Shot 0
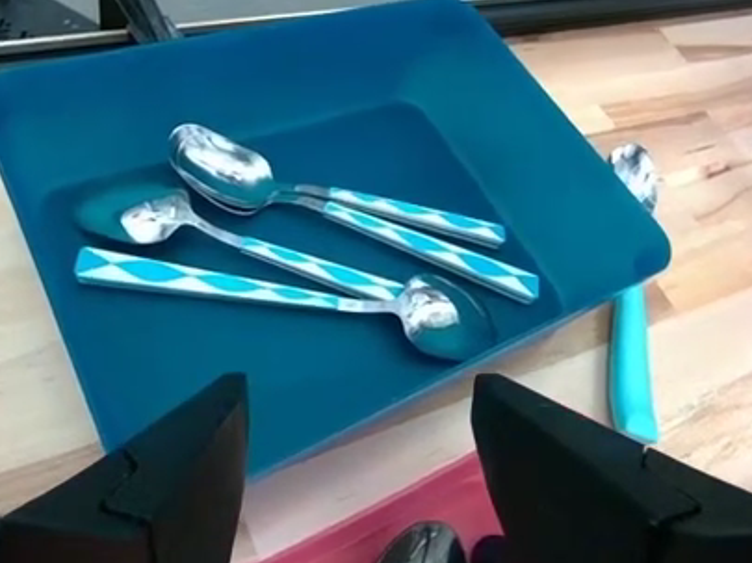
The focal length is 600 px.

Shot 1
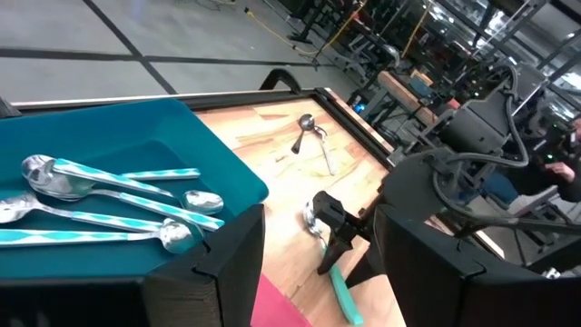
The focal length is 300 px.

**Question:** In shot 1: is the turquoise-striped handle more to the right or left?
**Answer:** left

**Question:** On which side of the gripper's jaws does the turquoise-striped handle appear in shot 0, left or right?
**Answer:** right

